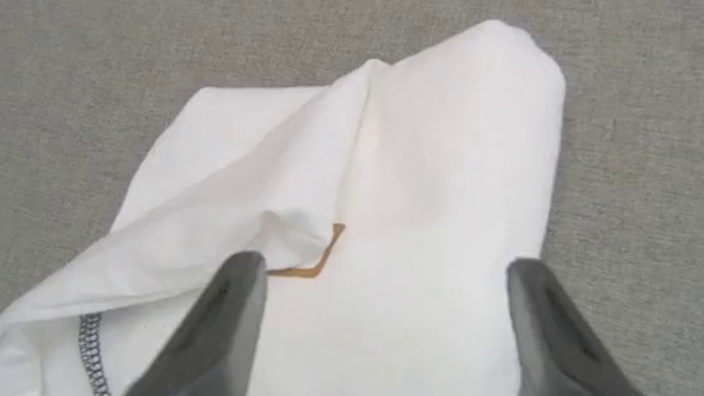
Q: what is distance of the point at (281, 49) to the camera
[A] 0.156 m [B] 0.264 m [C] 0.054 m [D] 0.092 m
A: [B]
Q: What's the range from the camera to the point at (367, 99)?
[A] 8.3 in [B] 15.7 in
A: [A]
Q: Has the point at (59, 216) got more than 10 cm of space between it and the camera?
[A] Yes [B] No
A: [A]
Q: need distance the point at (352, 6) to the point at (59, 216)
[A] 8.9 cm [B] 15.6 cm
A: [B]
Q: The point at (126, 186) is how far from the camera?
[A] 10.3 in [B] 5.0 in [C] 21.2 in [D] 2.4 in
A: [A]
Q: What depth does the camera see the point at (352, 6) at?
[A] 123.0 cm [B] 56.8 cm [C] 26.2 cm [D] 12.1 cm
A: [C]
